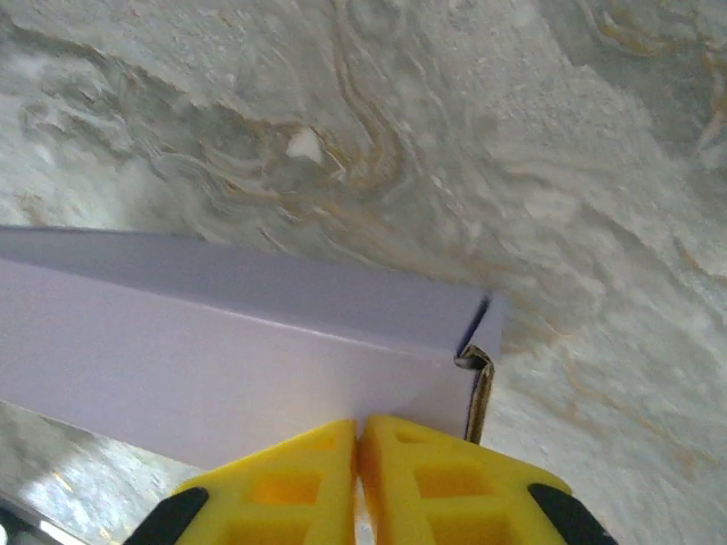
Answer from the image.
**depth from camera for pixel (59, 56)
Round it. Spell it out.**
thirty centimetres

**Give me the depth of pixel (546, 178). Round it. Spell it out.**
twenty-one centimetres

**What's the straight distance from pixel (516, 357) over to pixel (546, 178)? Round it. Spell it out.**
nine centimetres

